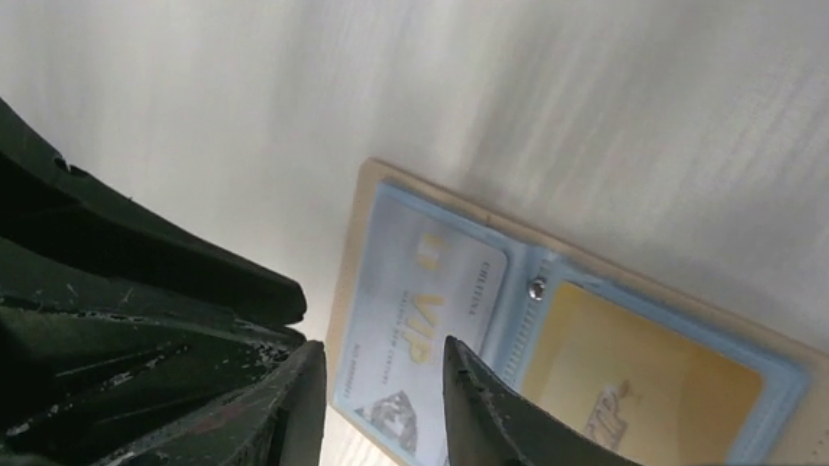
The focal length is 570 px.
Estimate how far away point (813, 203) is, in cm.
12.2
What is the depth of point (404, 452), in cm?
22.1
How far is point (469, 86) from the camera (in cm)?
17.4
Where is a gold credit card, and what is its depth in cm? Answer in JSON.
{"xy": [651, 394], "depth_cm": 15.1}
